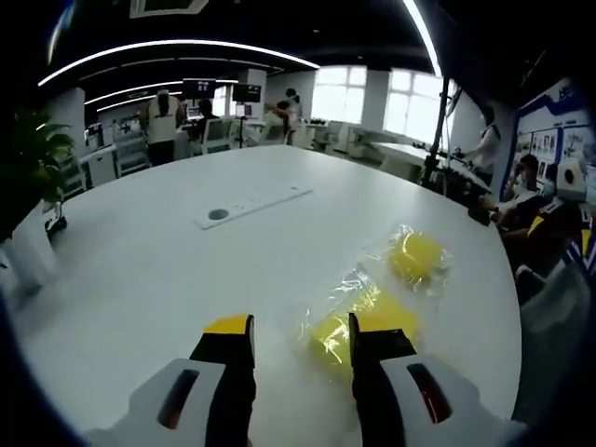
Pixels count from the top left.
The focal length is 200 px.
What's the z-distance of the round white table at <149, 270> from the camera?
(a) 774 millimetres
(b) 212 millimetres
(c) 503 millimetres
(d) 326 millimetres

b

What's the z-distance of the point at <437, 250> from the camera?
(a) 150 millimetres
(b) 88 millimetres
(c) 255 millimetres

c

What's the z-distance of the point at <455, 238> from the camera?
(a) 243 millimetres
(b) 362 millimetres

b

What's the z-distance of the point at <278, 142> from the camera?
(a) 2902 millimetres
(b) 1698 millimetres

a

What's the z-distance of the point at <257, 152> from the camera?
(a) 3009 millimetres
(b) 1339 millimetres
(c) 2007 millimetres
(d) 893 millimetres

d

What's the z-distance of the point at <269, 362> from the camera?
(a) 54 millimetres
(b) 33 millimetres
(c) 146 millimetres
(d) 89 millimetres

c

